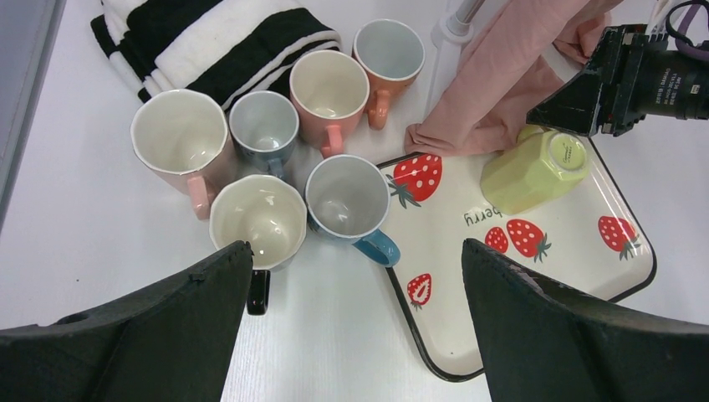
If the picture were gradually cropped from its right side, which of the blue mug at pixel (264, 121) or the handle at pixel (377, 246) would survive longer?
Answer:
The blue mug
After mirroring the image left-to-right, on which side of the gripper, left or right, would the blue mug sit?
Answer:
Right
